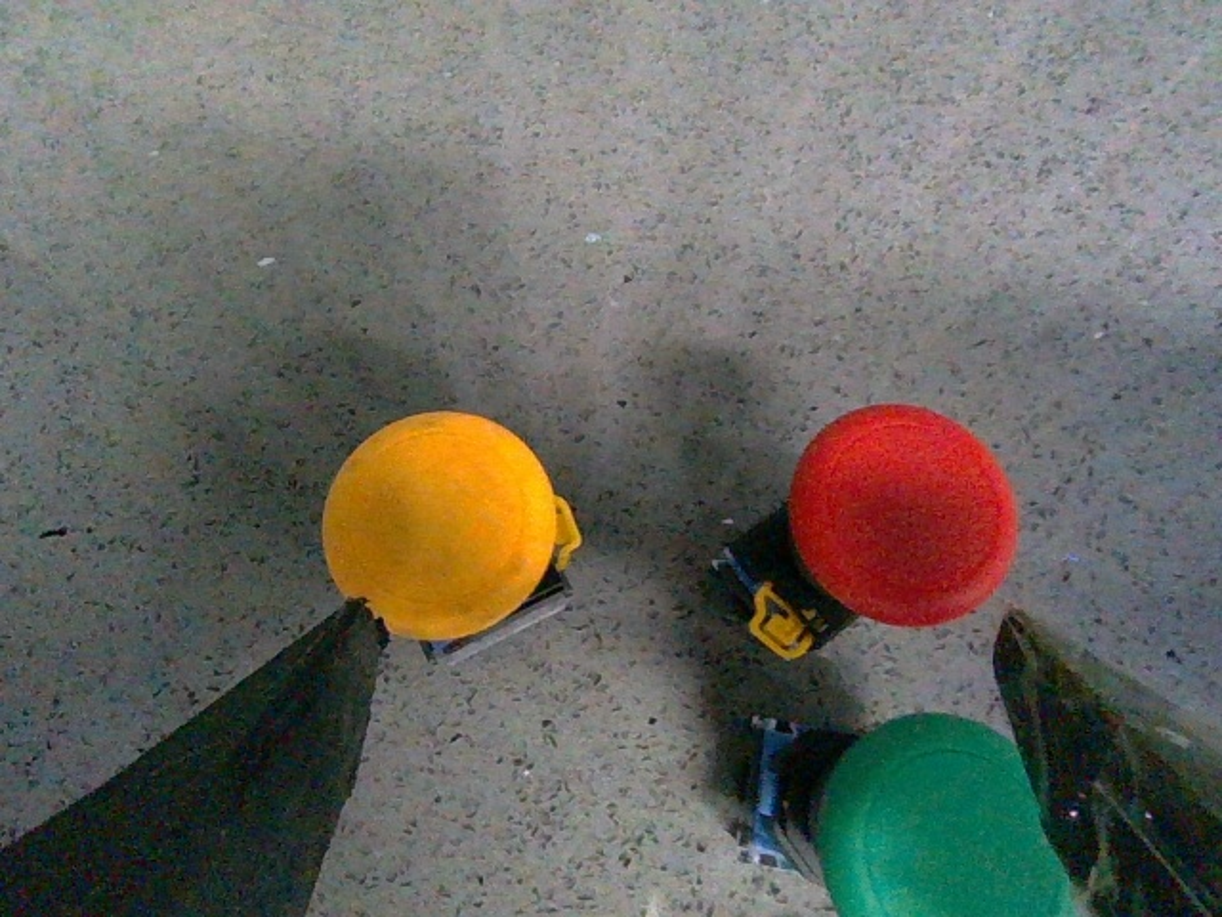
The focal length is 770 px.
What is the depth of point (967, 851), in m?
0.100
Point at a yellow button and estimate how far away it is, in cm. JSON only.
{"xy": [440, 522], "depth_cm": 11.8}
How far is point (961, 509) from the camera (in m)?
0.123
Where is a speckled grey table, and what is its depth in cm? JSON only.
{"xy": [631, 232], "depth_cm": 22.6}
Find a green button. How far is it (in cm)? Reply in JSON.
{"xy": [936, 818], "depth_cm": 10.2}
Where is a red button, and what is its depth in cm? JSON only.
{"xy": [902, 514], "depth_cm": 12.3}
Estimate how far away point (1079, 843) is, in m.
0.084
